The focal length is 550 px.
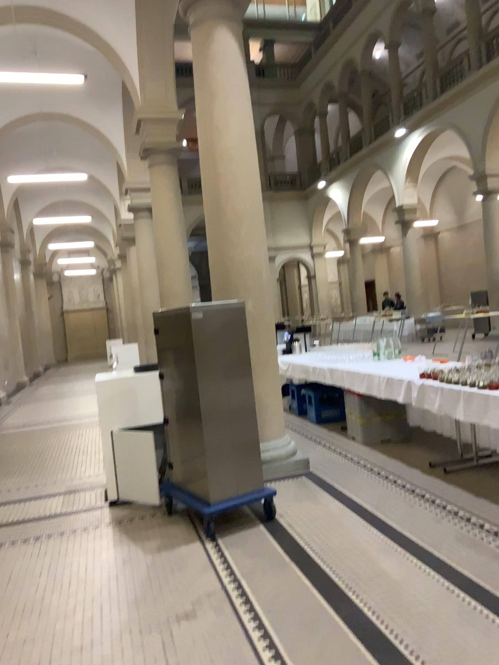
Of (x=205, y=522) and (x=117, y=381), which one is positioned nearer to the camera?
(x=205, y=522)

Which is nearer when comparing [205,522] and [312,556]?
[312,556]

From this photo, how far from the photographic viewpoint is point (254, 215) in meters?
4.76

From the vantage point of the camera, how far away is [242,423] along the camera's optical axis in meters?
3.68

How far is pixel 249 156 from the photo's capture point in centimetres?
478

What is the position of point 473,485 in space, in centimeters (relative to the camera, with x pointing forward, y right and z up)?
(409, 164, -115)

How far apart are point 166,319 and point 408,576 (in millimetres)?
2144

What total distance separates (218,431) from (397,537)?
1.25 metres

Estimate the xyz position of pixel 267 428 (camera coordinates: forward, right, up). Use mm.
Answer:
(4906, 152, -868)

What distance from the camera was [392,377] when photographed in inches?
184

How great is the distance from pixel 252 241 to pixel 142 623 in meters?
3.09

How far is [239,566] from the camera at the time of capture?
3062 mm

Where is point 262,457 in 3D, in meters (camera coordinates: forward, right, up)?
(4.65, 0.10, -1.06)

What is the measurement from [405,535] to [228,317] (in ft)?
5.61

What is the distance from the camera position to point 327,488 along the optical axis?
4.25m

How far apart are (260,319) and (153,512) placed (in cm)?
181

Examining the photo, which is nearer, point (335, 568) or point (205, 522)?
point (335, 568)

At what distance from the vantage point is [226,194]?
4711mm

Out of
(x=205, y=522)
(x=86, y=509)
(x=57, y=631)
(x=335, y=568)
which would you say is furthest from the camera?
(x=86, y=509)

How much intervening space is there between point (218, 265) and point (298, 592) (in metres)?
2.81

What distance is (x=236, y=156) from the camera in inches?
186

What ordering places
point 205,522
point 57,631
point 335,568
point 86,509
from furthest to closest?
point 86,509 > point 205,522 > point 335,568 > point 57,631

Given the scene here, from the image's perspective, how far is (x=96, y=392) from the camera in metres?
4.43
